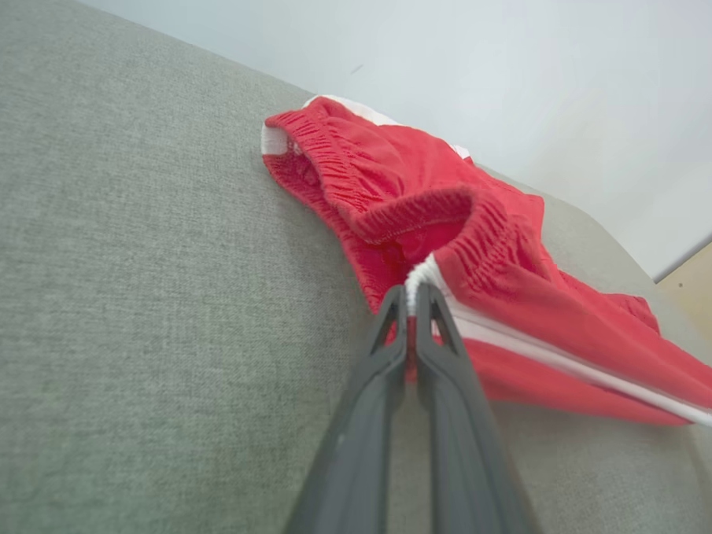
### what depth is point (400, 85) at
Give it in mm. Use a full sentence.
The distance between the lens and point (400, 85) is 542 millimeters.

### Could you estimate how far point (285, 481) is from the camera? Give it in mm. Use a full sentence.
The depth of point (285, 481) is 124 millimeters.

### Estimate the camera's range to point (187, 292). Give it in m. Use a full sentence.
Point (187, 292) lies at roughly 0.147 meters from the camera.

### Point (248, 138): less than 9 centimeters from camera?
no

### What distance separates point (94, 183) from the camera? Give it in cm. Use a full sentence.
Point (94, 183) appears at a camera distance of 16.0 centimeters.

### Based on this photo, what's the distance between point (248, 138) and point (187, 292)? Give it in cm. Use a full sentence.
The distance separating point (248, 138) and point (187, 292) is roughly 11.9 centimeters.

